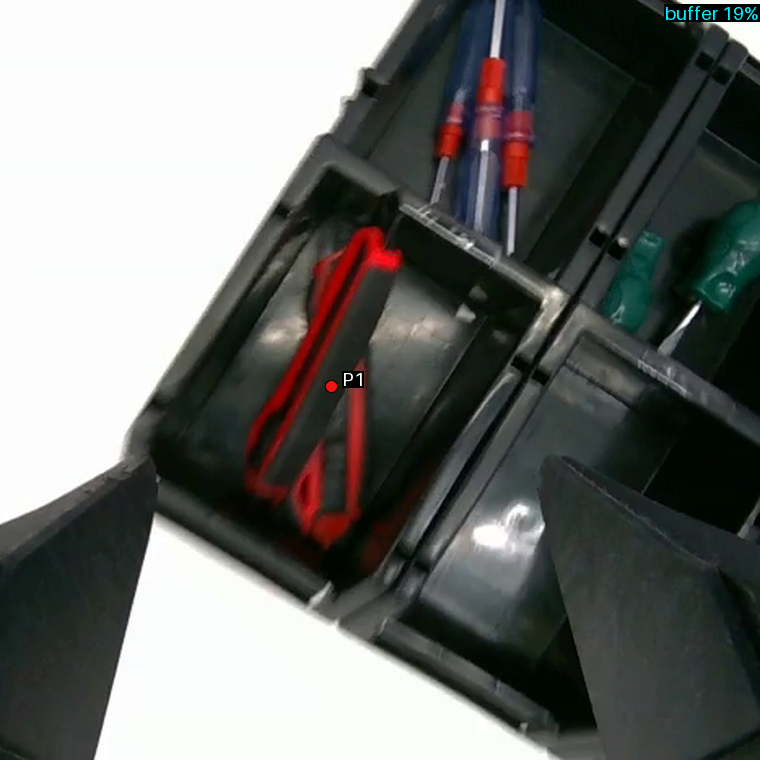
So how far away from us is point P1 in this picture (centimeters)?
26 cm
